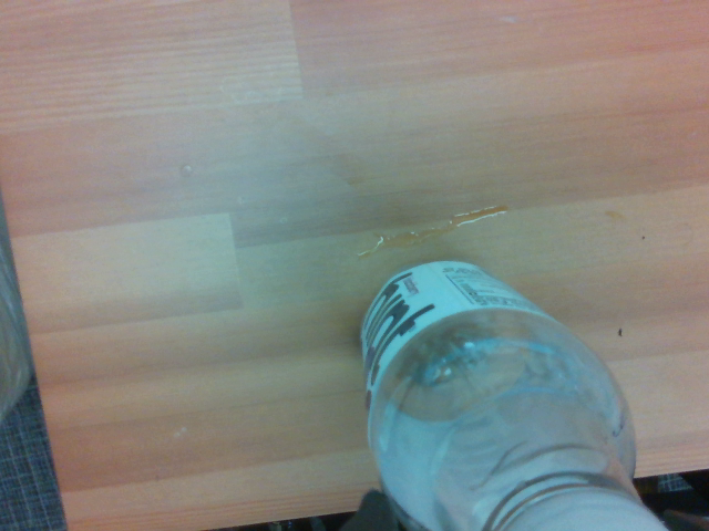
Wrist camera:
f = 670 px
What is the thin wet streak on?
The streak is on the wooden surface, next to the labelled end of the clear bottle.
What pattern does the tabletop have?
It has a wood grain pattern of planks in lighter and darker shades.
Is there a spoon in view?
No, there is no spoon in view.
What depth would a depth sensor at the camera report for the spot near x=489, y=420? No need to be exact.
Roughly 145 millimetres
